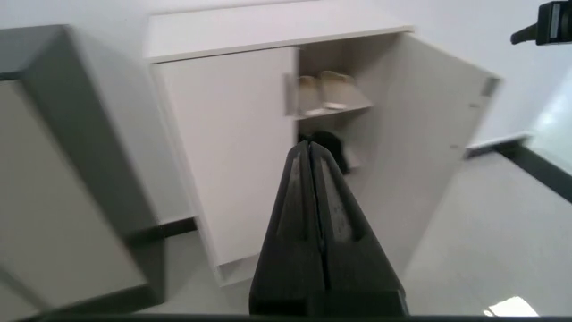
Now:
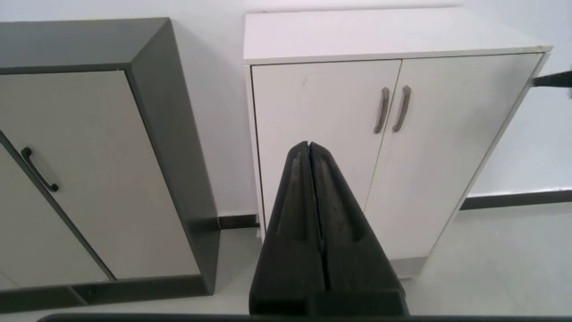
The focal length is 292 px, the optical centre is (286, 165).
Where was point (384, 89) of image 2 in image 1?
[285, 75]
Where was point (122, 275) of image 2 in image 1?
[57, 301]
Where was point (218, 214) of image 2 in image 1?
[159, 222]
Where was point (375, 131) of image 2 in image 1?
[285, 114]
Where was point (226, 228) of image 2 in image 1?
[170, 235]
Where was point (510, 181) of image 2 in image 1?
hidden
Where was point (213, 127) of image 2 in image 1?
[135, 133]
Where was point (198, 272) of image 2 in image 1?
[145, 282]
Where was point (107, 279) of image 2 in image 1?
[38, 311]
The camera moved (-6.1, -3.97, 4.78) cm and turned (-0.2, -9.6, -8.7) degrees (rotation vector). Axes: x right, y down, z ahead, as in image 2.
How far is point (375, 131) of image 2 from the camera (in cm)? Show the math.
Match in image 1: (285, 114)
Lens distortion: small
Corrected for the turn = (285, 114) rotated by (0.2, 9.6, 8.7) degrees = (342, 116)
Shift in x = 342 - 375 = -33 px
Pixels from centre = 342 - 286 = 56 px
Depth = (focal length * move right - pixels from centre * move ahead) / shift = (292 * (-6.1) - 56 * 4.78) / (-33) = (-1781.2 - 267.68) / (-33) = -2048.88 / (-33) = 62.1 cm
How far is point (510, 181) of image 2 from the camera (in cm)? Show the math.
Match in image 1: hidden, so can't triangulate
Depth: about 125.1 cm
